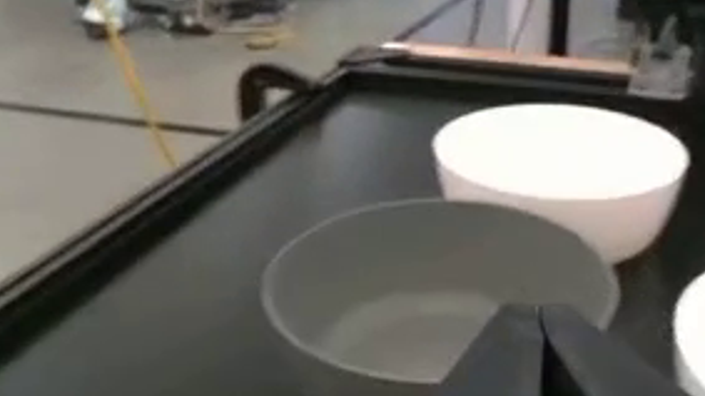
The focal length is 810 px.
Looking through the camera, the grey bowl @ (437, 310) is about 17.7 inches away.
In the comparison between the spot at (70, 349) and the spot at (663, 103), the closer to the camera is the spot at (70, 349).
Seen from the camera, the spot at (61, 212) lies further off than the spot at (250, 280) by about 89.2 inches.
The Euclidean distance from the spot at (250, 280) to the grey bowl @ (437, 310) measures 5.0 inches.
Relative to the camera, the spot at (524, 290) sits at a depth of 16.9 inches.
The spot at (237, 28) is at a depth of 192.6 inches.
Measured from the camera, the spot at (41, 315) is 19.1 inches away.
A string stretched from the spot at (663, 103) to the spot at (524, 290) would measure 15.3 inches.
